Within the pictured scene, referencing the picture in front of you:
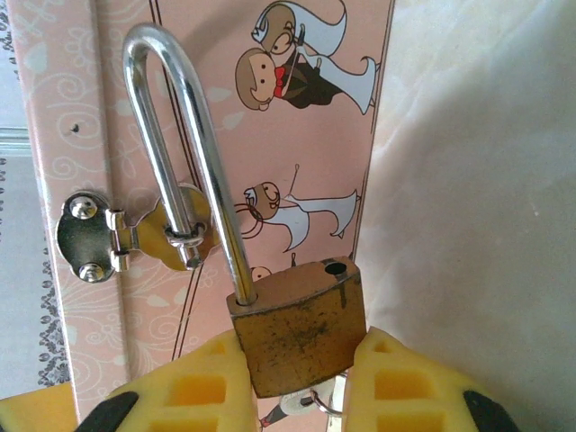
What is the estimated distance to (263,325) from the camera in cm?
7.6

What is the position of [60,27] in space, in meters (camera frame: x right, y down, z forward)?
(-0.044, -0.037, 0.068)

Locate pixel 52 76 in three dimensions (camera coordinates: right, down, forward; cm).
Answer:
(-4.7, -2.9, 7.0)

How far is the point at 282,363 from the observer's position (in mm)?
78

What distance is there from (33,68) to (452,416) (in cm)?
9.9

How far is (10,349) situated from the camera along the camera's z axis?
21.90 inches

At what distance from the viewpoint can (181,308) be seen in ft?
0.328

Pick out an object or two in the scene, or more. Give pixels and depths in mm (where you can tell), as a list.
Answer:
- brass padlock (301, 328): 78 mm
- silver key (310, 406)
- pink box (297, 108): 92 mm
- clasp (136, 229): 84 mm

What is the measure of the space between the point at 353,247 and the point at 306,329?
1.75 inches

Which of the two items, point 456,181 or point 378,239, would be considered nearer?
point 456,181

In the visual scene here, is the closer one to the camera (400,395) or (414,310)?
(400,395)

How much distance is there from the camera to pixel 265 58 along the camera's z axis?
8.4 centimetres

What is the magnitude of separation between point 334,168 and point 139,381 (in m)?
0.072

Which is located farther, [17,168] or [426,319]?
[17,168]

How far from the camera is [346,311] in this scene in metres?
0.081

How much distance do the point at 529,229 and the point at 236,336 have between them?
2.56 inches

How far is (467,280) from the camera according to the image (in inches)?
3.01

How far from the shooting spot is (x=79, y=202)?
7.8 cm
